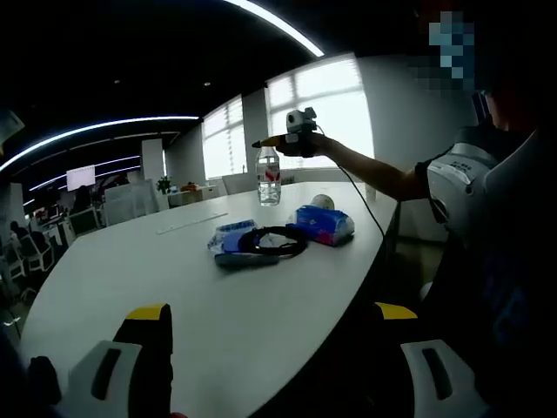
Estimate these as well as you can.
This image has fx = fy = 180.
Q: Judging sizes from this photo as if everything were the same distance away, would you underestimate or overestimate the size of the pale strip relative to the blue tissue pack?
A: Underestimate
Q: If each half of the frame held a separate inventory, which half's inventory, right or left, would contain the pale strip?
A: Left
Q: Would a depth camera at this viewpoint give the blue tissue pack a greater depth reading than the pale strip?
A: No
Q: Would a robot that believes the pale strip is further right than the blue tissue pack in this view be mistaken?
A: Yes
